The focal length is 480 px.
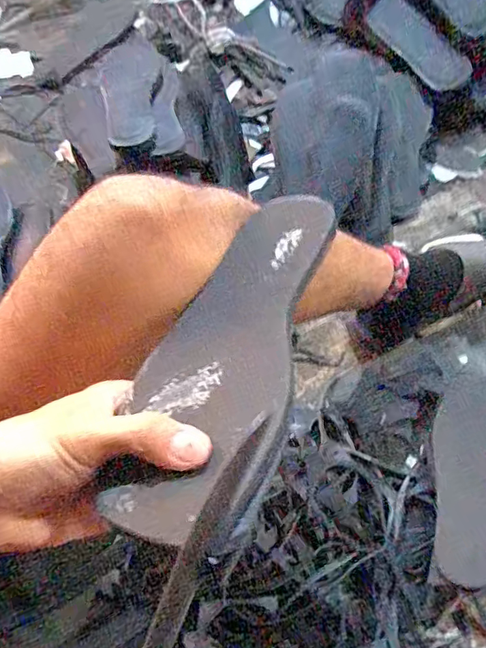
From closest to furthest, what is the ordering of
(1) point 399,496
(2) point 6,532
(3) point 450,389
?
(2) point 6,532 < (1) point 399,496 < (3) point 450,389

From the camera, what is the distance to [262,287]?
11.25 inches

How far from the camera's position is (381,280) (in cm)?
50.4

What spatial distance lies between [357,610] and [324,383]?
0.866ft

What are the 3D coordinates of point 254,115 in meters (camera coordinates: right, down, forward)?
(0.023, -0.367, 0.874)

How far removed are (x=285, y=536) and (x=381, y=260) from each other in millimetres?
311

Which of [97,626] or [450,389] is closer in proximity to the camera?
[97,626]

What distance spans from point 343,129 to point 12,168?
22.95 inches

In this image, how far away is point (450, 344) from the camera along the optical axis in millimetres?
631

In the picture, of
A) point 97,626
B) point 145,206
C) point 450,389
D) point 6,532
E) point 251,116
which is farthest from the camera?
point 251,116

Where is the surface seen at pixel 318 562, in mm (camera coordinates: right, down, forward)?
(81, 252, 490)

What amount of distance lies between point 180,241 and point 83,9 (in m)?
0.983

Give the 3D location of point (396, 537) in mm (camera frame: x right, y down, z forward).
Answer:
(172, 239, 515)

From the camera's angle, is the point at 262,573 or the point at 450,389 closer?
the point at 262,573

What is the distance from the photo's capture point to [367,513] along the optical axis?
525 millimetres

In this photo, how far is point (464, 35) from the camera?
753 millimetres

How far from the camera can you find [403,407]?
0.596 metres

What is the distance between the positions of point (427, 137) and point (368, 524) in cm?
58.9

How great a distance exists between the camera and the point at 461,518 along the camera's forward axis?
20.34 inches

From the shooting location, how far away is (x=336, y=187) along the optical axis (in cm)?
72.5

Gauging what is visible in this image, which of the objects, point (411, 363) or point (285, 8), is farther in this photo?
point (285, 8)

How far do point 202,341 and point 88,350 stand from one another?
0.076 meters

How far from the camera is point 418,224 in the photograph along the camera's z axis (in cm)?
71.3
